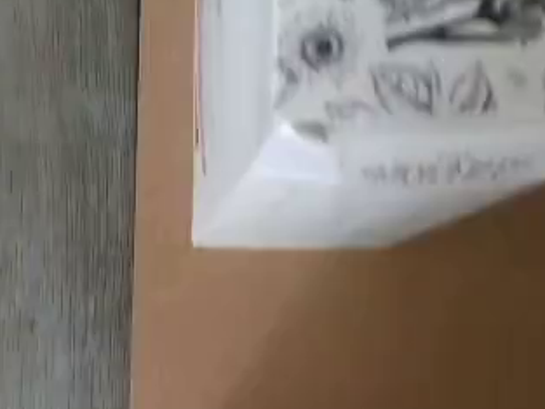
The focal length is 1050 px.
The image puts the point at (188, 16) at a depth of 0.352 meters.
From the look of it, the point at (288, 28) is 0.169 meters from the camera.
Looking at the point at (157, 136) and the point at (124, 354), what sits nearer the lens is the point at (157, 136).
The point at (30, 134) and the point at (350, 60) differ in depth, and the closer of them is the point at (350, 60).
